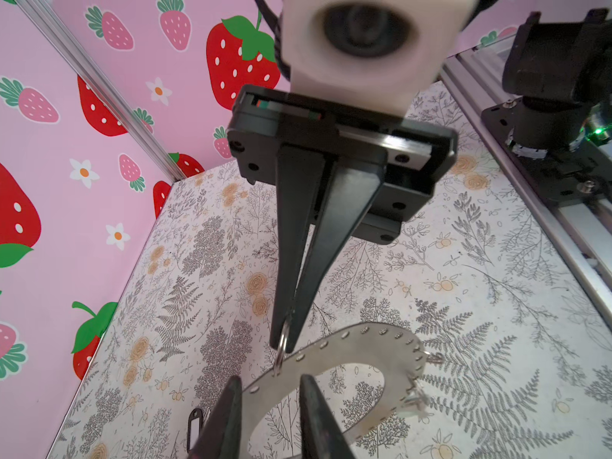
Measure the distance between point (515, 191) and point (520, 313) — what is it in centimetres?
16.3

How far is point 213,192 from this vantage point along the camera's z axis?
0.62 meters

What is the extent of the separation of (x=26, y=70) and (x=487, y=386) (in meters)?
0.87

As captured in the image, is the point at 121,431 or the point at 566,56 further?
the point at 121,431

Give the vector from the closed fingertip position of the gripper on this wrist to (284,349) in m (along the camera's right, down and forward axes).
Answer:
(0.004, -0.008, 0.013)

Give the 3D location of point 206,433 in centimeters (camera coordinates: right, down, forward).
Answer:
(-2.6, 5.0, 6.2)

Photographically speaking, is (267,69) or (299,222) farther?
(267,69)

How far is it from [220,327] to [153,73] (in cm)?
58.4

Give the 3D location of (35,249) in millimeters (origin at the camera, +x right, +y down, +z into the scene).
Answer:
(-497, 32, 408)

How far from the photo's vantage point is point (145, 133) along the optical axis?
682 mm

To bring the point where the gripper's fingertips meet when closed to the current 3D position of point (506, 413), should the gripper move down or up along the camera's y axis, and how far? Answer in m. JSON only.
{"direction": "down", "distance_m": 0.096}

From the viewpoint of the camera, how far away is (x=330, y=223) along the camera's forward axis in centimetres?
10.7

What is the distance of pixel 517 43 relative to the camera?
0.31 m

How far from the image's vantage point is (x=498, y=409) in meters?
0.25

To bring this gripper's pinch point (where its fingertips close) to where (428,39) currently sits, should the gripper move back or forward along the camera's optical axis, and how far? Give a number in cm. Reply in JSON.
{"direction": "back", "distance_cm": 3.4}

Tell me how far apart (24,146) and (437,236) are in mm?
721

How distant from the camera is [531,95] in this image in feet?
1.07

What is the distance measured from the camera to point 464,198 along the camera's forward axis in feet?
1.27

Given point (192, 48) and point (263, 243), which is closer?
point (263, 243)

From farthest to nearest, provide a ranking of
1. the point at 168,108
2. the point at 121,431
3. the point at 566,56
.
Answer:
1. the point at 168,108
2. the point at 121,431
3. the point at 566,56

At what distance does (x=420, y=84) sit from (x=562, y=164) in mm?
400

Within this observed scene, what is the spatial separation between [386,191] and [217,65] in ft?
2.01

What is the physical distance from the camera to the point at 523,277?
12.08 inches

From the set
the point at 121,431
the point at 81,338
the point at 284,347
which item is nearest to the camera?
the point at 284,347

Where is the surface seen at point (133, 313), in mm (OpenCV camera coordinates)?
(-347, 157, 467)

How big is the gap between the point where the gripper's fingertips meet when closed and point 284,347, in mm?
16

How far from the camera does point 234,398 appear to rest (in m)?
0.07
